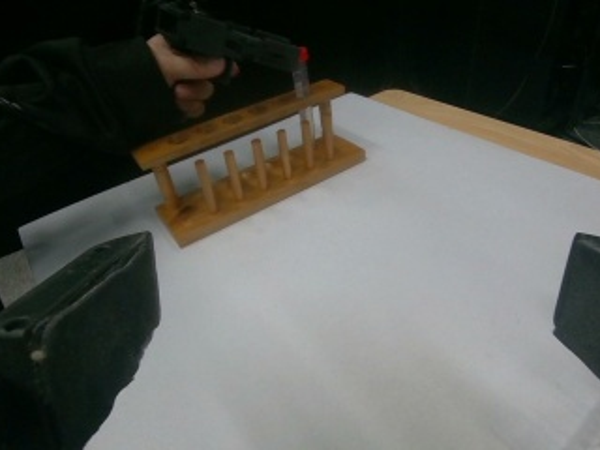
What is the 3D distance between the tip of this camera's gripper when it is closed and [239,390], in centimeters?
20.2

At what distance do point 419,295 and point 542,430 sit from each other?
0.395 feet

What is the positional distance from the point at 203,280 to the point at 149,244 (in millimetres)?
289

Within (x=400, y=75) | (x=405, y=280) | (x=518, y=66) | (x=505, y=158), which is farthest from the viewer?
(x=400, y=75)

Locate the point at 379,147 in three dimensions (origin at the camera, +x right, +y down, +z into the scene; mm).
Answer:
(102, -99, 517)

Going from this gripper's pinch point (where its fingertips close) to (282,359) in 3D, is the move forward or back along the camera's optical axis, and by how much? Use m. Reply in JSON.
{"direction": "forward", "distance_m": 0.180}

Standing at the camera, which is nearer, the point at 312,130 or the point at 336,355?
the point at 336,355

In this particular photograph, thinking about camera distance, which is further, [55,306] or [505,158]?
[505,158]

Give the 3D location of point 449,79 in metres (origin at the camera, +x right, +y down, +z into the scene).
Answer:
(0.568, -0.553, 1.525)

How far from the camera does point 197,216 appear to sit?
16.51 inches

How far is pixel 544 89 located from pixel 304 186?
1363 millimetres

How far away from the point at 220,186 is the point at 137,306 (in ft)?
1.265

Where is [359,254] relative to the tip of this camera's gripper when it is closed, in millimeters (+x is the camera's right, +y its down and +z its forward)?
(41, 20, 256)

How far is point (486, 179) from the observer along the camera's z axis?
0.432 m

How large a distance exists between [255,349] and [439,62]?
1515mm

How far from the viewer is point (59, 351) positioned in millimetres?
59

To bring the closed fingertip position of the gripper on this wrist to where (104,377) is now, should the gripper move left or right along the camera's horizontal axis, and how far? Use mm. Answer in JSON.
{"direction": "left", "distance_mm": 46}

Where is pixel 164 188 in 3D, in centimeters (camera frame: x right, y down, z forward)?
(-13.6, -3.7, 41.6)

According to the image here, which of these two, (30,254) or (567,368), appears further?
(30,254)

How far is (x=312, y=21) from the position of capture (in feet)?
4.396

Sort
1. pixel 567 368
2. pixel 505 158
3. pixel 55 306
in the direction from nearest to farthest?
pixel 55 306, pixel 567 368, pixel 505 158

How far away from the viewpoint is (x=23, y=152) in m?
0.345

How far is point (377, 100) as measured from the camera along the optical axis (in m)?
0.685

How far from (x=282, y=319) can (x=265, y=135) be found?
1.067 feet

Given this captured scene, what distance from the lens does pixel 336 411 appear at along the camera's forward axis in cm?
25.7

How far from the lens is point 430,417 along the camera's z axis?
246mm

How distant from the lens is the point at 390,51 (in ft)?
5.266
